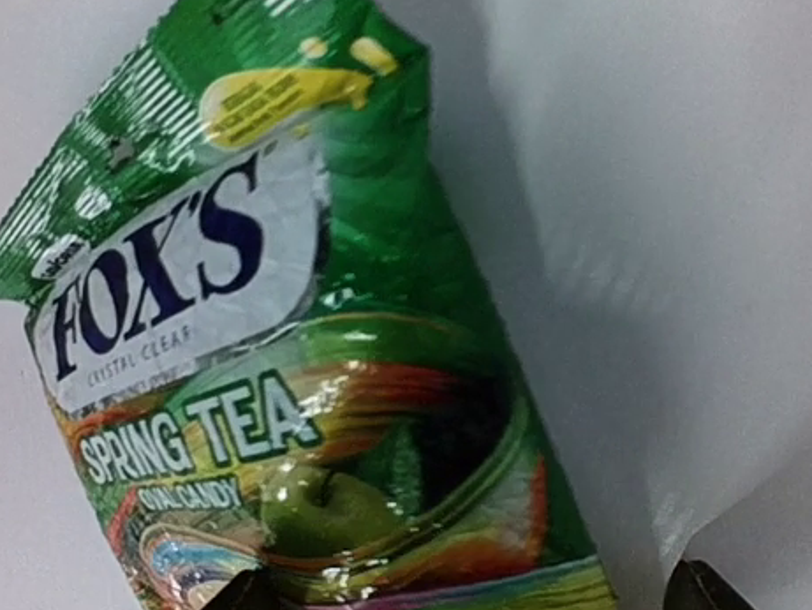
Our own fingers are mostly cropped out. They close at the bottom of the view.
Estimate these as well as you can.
> How far forward, along the gripper's axis, is the green bag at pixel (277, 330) from the tips of the jaws? (Unit: meters) Use a full sentence.
Depth-wise, along the approach, the green bag lies in front of the fingers by 0.009 metres.
> Please state the horizontal and vertical adjustment that aligns the gripper's axis with the green bag. (Unit: meters) Use a full sentence.
Centering the claw on the green bag means moving it 0.026 metres to the left and 0.049 metres up.
